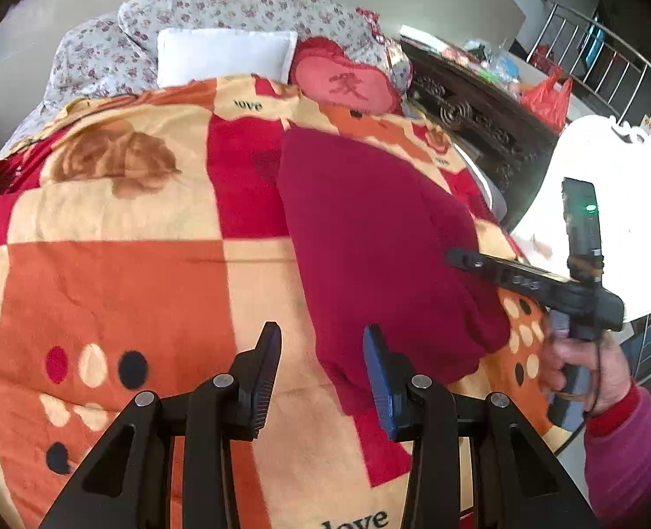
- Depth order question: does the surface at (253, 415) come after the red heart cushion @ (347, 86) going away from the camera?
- Nope
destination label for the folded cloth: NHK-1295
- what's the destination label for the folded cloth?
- NHK-1295
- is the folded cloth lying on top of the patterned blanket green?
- no, it's dark red
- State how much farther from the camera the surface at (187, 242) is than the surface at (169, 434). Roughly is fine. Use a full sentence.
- How much farther the surface at (187, 242) is than the surface at (169, 434) from the camera: 16 cm.
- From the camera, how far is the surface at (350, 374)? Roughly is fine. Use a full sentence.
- The depth at the surface at (350, 374) is 19 cm.
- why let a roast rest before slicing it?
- Resting helps the meat hold onto its juices when you cut it.
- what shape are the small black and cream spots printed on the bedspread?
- They're round, like polka dots.
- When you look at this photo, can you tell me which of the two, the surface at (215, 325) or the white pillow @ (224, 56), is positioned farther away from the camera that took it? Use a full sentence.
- Measured from the camera, the farther of the surface at (215, 325) and the white pillow @ (224, 56) is the white pillow @ (224, 56).
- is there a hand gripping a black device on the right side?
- yes, on the right
